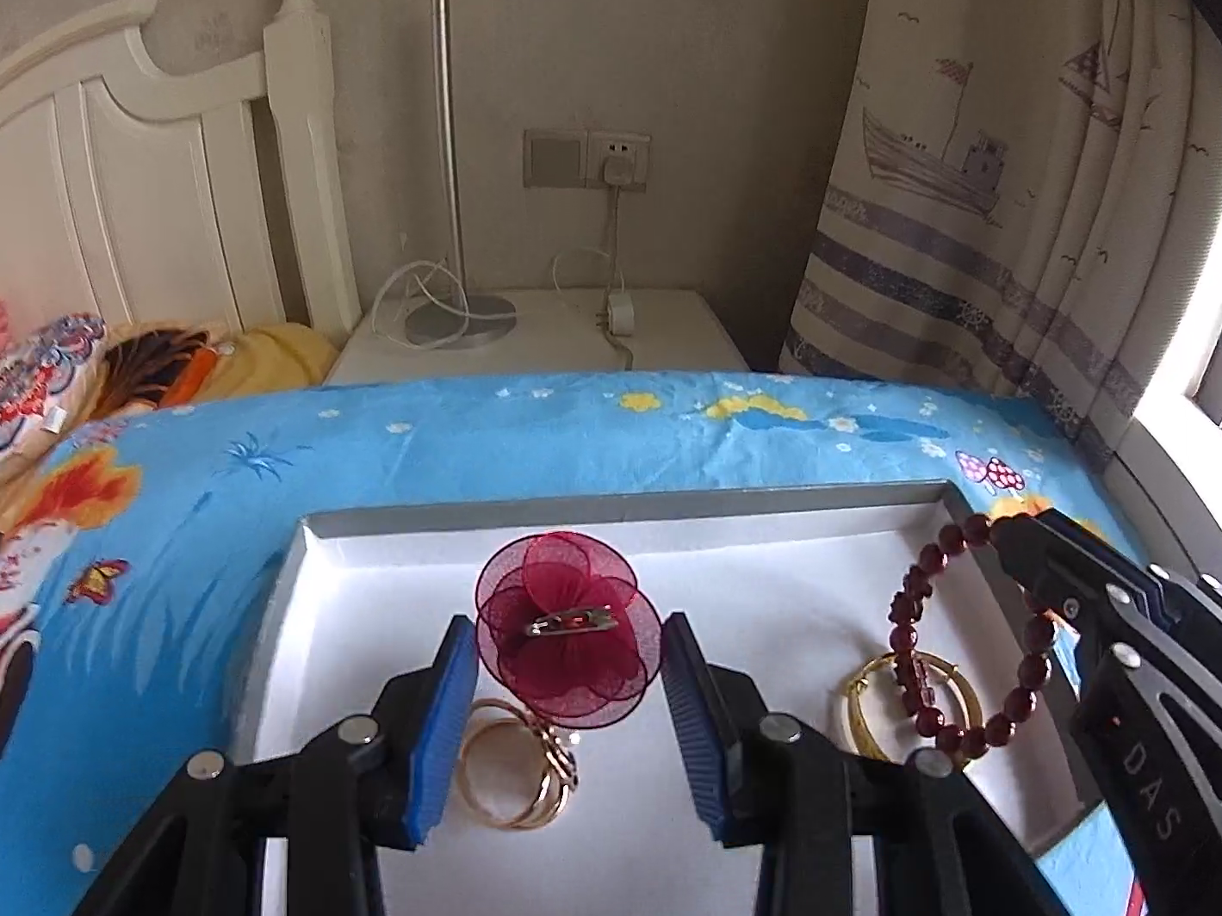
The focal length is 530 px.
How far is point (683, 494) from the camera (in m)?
0.202
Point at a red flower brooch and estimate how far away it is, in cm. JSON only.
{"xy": [569, 634], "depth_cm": 11.3}
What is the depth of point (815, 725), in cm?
16.1
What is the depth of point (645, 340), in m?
0.645
